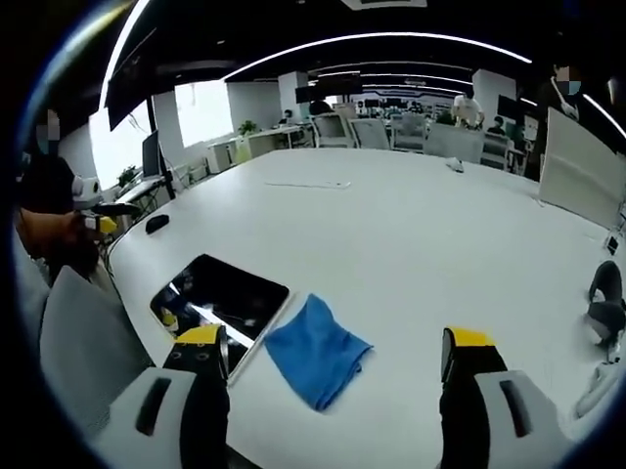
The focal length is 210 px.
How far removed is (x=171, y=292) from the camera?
0.908ft

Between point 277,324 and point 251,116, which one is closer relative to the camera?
point 277,324

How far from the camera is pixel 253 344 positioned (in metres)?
0.204

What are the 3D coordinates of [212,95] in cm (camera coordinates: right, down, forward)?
(-285.2, -367.8, 378.7)

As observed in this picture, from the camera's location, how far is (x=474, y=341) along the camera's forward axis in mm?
72

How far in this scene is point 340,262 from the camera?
0.316 m

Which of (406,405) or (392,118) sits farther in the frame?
(392,118)

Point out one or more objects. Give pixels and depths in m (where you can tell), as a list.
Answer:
- crumpled blue cleaning cloth (316, 349): 0.185 m
- dark rectangular mirror (221, 297)
- large white oval table (411, 244): 0.334 m

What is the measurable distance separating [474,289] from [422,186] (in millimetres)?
409

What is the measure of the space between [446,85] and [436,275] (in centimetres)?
586.2

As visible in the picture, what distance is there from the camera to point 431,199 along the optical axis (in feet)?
1.562

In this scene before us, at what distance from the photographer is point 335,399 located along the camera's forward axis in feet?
0.488

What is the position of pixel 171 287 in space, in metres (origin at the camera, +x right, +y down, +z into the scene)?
(-0.270, 0.089, 0.286)

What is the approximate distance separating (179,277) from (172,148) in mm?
4893

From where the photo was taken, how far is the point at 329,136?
6.768 feet

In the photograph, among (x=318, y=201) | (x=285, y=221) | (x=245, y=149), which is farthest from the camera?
(x=245, y=149)

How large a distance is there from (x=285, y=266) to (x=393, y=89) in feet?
20.121

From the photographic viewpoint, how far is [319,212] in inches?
18.23
